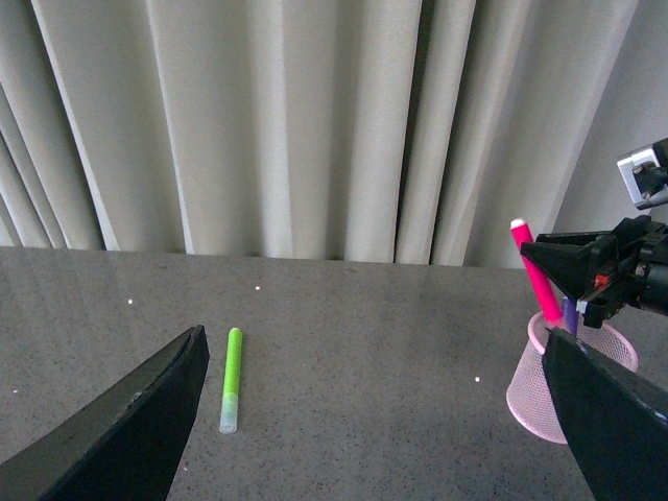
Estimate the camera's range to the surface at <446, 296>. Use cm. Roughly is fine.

roughly 60 cm

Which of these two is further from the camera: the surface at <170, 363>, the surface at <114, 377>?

the surface at <114, 377>

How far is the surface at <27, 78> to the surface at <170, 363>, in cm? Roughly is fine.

roughly 60 cm

